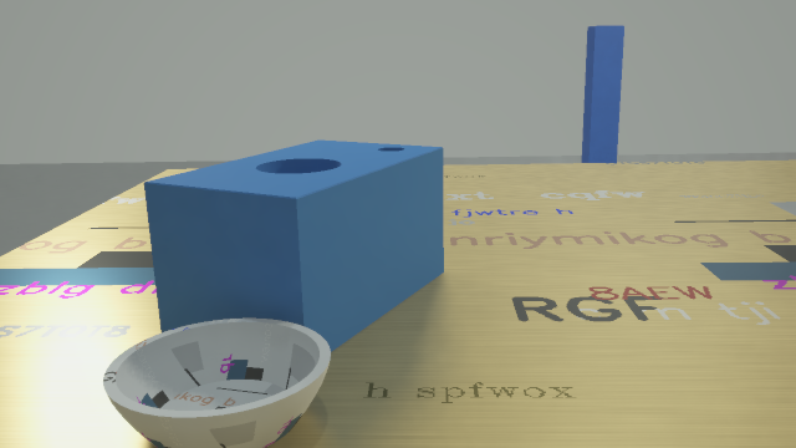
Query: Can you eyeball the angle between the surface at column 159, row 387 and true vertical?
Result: 33°
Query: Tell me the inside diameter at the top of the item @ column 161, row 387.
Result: 63 millimetres
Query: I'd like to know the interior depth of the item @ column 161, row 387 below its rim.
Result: 18 millimetres
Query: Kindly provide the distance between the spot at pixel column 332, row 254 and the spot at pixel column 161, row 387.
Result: 77 millimetres
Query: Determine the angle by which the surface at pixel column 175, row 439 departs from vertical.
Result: 30°
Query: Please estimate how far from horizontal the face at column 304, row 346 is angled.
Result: 69°
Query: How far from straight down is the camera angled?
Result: 75°
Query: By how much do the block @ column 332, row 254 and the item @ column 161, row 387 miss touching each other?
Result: 5 millimetres
